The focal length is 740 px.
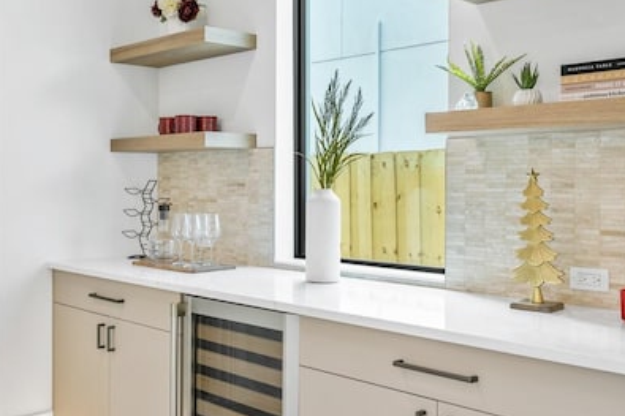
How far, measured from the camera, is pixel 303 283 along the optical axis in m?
2.71

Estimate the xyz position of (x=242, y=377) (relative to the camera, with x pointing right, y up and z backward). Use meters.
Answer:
(-0.23, -0.55, -2.44)

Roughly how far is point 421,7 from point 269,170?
36.0 inches

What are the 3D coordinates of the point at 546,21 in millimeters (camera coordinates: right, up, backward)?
(719, 577, -2320)

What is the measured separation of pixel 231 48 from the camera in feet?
10.5

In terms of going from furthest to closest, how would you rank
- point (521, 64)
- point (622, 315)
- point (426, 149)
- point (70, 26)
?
point (70, 26)
point (426, 149)
point (521, 64)
point (622, 315)

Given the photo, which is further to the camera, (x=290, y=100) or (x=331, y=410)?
(x=290, y=100)

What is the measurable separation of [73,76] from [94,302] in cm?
107

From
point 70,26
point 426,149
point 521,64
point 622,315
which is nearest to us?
point 622,315

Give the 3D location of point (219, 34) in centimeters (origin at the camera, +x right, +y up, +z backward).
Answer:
(-39, 73, -306)

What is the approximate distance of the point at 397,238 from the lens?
291 centimetres

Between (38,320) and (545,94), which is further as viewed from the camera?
(38,320)

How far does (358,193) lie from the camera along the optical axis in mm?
3038

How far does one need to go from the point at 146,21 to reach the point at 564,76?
2260 mm

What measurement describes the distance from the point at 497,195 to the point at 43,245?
198cm

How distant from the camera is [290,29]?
317 cm

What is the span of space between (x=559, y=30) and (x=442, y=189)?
2.33ft

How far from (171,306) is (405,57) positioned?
129 centimetres

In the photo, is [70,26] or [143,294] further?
[70,26]

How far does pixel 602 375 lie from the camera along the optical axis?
160 cm

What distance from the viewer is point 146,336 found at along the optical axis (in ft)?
9.03

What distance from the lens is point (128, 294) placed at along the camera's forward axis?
9.28 feet

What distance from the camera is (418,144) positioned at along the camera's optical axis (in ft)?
9.29
